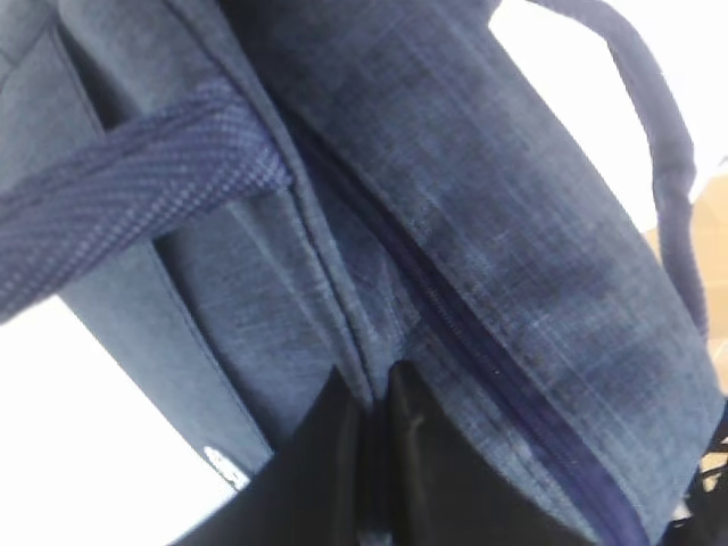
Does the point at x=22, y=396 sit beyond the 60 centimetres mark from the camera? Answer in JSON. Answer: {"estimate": false}
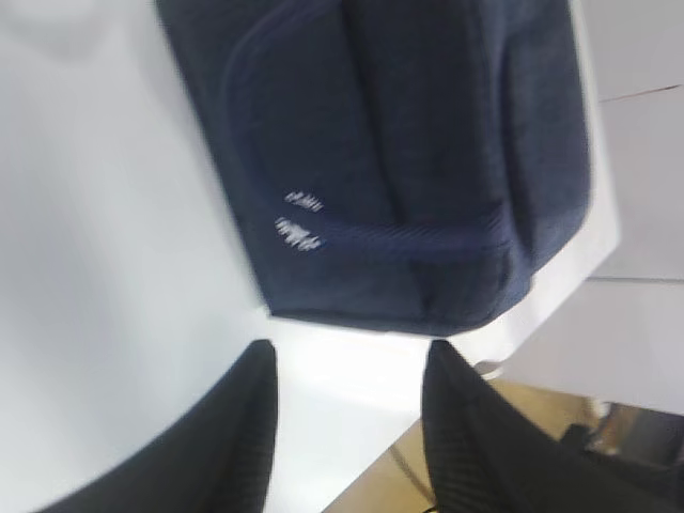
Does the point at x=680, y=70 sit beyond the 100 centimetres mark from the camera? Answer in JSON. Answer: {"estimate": false}
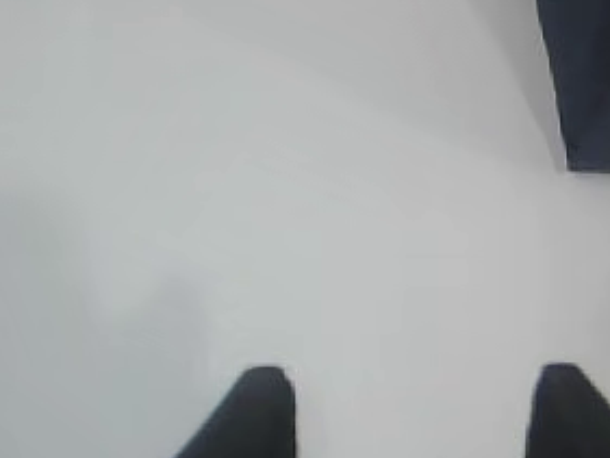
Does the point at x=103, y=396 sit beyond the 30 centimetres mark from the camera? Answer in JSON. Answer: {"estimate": true}
